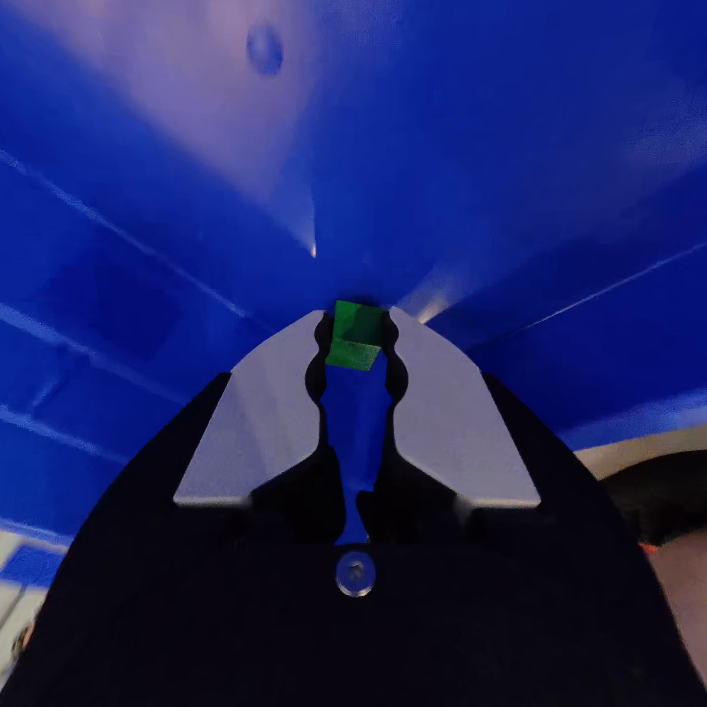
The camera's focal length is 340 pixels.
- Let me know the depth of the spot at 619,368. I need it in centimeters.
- 10.4 centimeters.
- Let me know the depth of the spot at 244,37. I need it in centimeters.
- 8.3 centimeters.
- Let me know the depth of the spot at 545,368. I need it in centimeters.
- 12.4 centimeters.
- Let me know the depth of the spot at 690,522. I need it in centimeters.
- 20.9 centimeters.
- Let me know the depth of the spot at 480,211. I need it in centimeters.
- 10.7 centimeters.
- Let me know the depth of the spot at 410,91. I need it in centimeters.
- 8.7 centimeters.
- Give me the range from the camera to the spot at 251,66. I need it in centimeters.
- 8.8 centimeters.
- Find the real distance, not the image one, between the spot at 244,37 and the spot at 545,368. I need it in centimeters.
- 13.8 centimeters.
